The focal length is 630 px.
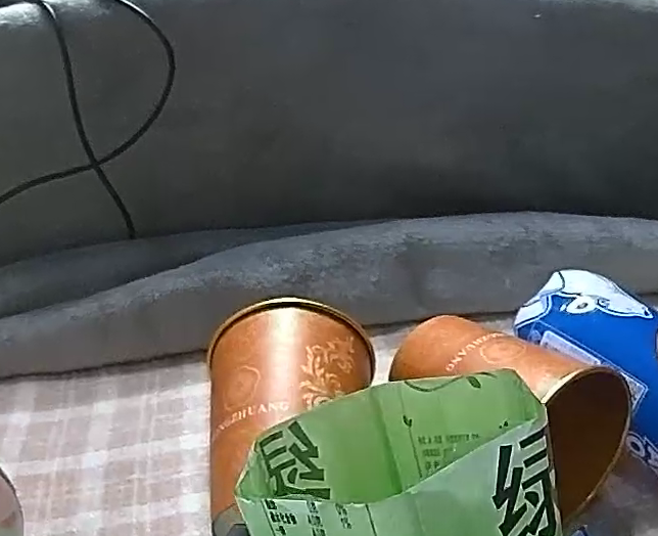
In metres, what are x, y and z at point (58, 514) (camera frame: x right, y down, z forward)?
(-0.120, 0.099, 0.239)

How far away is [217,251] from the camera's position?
34.8 centimetres

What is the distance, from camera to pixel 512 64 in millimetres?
345

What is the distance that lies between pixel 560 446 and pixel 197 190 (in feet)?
0.76

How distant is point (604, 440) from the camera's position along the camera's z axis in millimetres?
230

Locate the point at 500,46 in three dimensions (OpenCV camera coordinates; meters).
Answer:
(0.093, -0.130, 0.339)

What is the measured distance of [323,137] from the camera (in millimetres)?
347

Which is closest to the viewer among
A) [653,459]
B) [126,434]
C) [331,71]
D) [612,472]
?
[653,459]

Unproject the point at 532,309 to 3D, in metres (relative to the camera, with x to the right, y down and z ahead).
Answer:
(0.090, 0.017, 0.269)

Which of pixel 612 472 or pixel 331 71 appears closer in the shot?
pixel 612 472

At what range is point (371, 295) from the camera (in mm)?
342

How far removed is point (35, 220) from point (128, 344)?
0.09m

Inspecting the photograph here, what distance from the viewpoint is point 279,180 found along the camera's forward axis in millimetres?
354

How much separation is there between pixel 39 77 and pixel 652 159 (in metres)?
0.38

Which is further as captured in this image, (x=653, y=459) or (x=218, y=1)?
(x=218, y=1)

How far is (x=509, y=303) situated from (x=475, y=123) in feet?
0.35

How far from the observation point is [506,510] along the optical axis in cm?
8.9

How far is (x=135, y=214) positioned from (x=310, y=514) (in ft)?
0.94

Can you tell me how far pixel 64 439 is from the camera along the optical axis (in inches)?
11.02

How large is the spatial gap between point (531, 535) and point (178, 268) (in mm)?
272

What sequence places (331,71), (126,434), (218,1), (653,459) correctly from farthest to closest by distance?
1. (331,71)
2. (218,1)
3. (126,434)
4. (653,459)

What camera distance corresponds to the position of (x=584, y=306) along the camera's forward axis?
0.831 ft

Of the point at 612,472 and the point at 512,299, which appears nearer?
the point at 612,472
